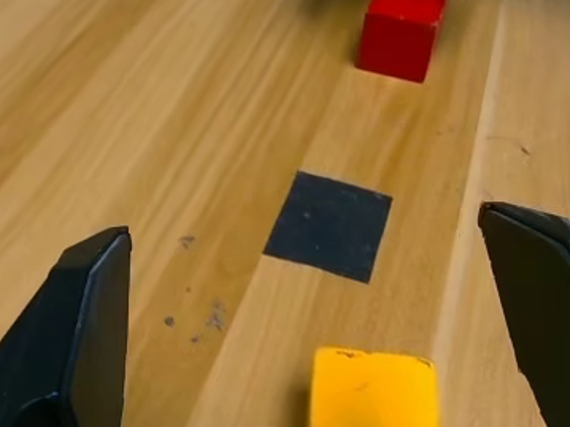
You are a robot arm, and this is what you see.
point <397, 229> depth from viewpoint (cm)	29.7
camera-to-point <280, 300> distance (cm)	26.9
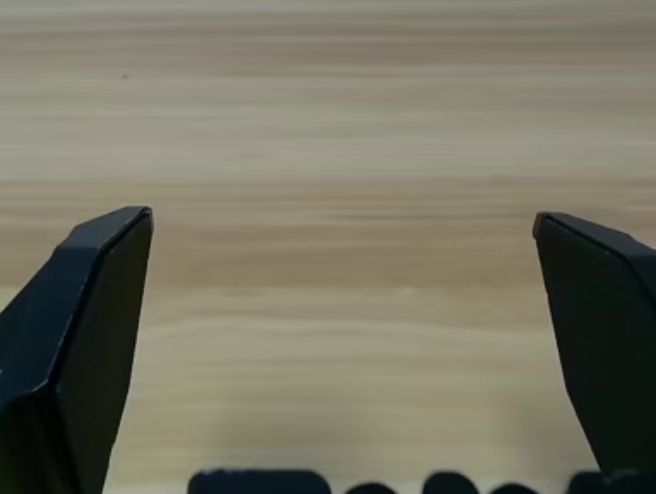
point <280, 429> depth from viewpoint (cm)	19.1
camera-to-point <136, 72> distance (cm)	32.4
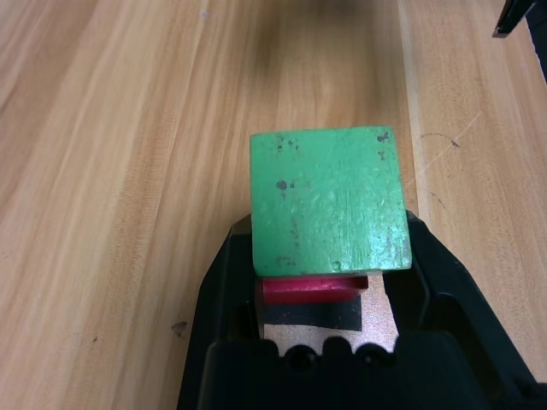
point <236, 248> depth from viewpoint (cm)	9.8
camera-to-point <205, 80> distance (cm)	21.4
